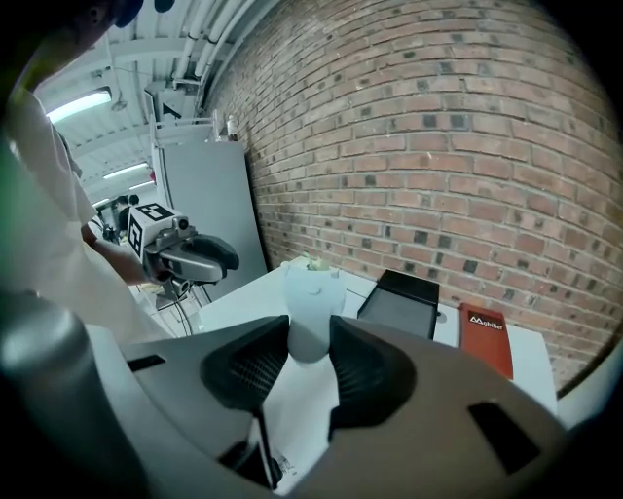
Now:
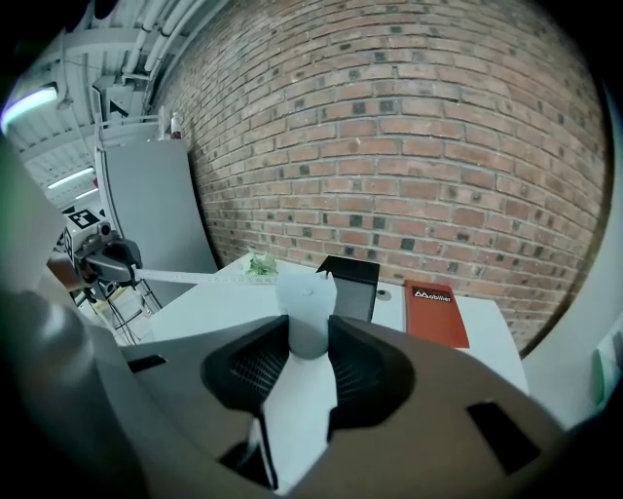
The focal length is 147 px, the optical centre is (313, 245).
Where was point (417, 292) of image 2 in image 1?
[472, 317]
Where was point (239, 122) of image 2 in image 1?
[300, 127]
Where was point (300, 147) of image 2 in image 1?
[366, 157]
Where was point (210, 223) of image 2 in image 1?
[264, 224]
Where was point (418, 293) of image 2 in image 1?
[473, 319]
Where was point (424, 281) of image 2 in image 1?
[480, 306]
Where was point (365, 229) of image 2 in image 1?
[429, 247]
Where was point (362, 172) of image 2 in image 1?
[432, 188]
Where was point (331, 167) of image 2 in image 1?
[399, 179]
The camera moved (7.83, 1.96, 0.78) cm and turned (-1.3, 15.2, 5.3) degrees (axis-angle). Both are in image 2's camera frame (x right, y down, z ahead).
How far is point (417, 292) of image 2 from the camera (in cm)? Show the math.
In image 1: (472, 317)
Lens distortion: too large to triangulate
Estimated depth ≈ 41.1 cm
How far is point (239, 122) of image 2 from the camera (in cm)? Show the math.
In image 1: (300, 127)
Lens distortion: too large to triangulate
Estimated depth ≈ 50.5 cm
